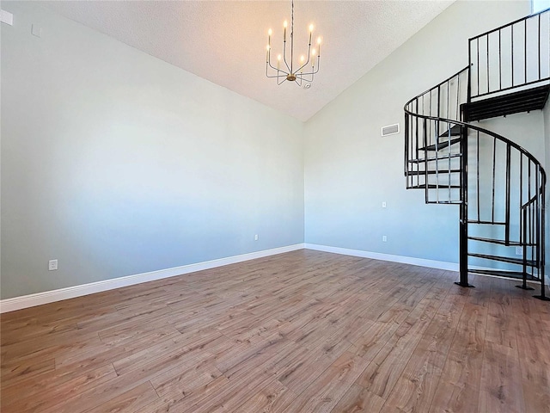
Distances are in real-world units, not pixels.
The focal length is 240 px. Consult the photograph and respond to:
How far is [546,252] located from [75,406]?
5141mm

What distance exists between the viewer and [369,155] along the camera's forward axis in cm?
505

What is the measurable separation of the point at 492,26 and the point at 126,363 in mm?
6253

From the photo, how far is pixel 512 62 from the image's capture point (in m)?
3.49

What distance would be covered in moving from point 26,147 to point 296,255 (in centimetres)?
458

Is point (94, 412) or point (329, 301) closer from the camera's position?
point (94, 412)

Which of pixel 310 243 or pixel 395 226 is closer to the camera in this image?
pixel 395 226

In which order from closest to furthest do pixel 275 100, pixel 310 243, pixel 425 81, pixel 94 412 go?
pixel 94 412 < pixel 425 81 < pixel 275 100 < pixel 310 243

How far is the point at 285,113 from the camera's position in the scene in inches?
227

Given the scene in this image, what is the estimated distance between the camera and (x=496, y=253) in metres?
3.66

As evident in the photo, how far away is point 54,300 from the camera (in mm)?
2865

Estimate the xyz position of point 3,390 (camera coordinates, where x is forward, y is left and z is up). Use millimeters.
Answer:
(1458, 1643, -1112)

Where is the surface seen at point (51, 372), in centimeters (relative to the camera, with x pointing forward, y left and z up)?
(164, 152, -113)

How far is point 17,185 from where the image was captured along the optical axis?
2.66 m

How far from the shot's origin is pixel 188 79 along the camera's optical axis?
13.3 feet

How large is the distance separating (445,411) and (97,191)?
3.97 metres

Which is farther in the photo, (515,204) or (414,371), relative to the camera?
(515,204)

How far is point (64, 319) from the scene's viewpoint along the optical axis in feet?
7.94

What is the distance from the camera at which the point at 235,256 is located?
4.71 m

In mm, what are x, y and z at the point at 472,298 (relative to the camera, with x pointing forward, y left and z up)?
(2879, -2360, -1095)

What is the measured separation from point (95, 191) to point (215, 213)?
182 centimetres

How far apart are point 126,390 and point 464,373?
2142 millimetres

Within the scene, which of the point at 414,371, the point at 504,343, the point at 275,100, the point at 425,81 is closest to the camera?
the point at 414,371
